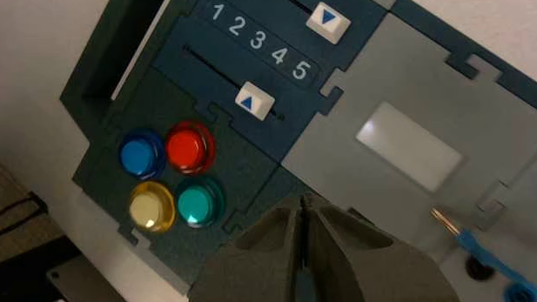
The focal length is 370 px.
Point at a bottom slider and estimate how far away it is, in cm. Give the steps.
Pixel: (256, 101)
Opposite edges: (239, 90), (269, 110)
Size in pixels = sqrt((269 - 239)^2 + (110 - 90)^2) = 36 px
Actual size ≈ 2.0 cm
Distance from the camera = focal length * actual size / size in pixels = 370 * 2.0 / 36 = 20.6 cm
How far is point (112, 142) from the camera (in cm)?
23.7
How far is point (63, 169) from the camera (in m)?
0.36
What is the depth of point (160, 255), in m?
0.24
